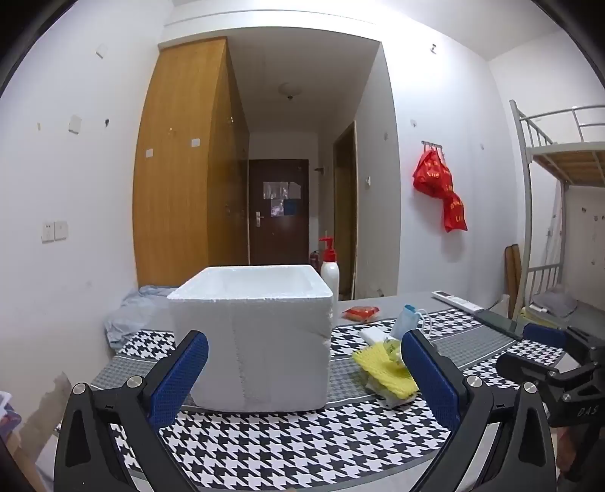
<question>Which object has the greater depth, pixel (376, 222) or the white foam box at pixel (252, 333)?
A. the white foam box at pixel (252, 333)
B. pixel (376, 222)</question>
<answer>B</answer>
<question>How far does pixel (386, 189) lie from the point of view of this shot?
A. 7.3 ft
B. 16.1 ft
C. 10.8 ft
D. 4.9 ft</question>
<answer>D</answer>
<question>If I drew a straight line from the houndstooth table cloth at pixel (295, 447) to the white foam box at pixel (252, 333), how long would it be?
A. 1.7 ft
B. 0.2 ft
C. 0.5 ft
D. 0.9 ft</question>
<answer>C</answer>
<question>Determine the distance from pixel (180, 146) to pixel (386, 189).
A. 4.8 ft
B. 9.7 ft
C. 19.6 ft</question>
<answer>A</answer>
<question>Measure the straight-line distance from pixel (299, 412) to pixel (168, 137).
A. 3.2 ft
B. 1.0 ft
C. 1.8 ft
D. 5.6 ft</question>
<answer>D</answer>
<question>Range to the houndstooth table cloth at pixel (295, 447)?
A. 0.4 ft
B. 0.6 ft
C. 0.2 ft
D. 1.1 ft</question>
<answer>B</answer>
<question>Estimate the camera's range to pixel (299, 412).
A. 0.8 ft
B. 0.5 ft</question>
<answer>A</answer>
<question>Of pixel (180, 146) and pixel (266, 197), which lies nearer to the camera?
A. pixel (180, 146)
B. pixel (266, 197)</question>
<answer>A</answer>
